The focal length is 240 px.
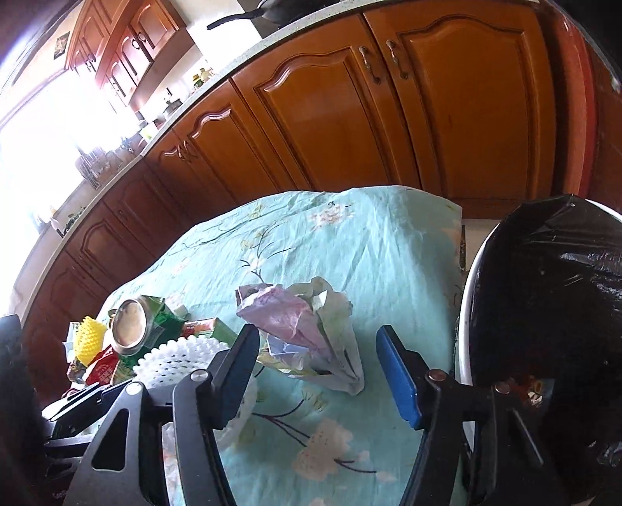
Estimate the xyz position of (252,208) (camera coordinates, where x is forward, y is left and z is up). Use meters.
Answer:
(0.510, 0.143, 0.131)

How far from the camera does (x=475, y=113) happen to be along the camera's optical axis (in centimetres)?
40.9

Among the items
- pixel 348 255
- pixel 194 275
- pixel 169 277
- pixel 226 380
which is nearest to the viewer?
pixel 226 380

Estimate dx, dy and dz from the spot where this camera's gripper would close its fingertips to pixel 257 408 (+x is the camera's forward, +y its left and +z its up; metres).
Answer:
(0.015, 0.042, -0.063)

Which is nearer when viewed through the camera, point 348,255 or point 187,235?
point 348,255

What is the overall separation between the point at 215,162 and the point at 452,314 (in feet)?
3.48

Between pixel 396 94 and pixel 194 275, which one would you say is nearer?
pixel 194 275

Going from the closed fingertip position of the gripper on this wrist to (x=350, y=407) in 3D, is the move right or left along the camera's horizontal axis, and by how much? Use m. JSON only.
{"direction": "right", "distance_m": 0.019}

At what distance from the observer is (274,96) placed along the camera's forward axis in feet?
1.93

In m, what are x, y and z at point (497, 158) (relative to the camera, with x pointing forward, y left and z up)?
(0.472, -0.505, 0.303)

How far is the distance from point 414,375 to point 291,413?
0.10 metres

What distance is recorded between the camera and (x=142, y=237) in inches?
44.41

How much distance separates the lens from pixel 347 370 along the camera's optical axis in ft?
0.40

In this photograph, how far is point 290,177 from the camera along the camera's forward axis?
0.85 meters

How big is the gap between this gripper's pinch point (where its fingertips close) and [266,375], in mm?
65

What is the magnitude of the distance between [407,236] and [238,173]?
918mm

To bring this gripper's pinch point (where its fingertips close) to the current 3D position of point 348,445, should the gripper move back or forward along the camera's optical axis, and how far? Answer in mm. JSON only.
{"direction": "back", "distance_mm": 23}

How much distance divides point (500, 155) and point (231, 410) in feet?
2.48

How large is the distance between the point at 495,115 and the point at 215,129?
0.94 meters

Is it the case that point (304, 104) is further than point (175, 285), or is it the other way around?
point (304, 104)

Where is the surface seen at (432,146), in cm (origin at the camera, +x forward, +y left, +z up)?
(54.9, -32.4, 33.5)

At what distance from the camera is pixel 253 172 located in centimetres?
88.9

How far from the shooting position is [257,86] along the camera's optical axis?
22.43 inches

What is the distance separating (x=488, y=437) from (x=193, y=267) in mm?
374

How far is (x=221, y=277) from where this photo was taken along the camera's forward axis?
10.74 inches

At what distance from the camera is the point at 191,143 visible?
2.795 feet

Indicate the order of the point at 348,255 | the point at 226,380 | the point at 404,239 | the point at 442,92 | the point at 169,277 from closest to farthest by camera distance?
1. the point at 226,380
2. the point at 404,239
3. the point at 348,255
4. the point at 169,277
5. the point at 442,92
